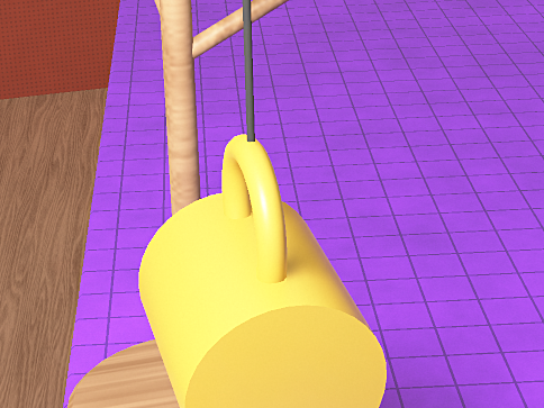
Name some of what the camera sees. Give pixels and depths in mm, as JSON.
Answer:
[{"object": "mug", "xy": [259, 327], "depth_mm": 418}]

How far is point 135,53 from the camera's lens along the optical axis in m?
1.12

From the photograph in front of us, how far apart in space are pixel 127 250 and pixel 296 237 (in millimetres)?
322

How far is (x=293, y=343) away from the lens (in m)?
0.42

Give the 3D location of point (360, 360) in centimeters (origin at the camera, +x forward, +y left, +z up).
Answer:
(43.6, -2.9, -5.1)

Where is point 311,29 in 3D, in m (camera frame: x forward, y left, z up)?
(1.170, -0.035, 0.153)

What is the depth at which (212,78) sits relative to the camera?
105.5cm

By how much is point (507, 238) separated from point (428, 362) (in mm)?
150

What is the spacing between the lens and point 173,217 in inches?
18.87

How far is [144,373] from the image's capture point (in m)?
0.62

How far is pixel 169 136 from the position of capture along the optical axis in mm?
545

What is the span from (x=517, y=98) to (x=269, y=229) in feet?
1.99

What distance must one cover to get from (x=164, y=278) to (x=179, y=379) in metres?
0.04

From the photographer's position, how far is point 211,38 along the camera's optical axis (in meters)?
0.53

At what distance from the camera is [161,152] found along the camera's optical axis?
911mm
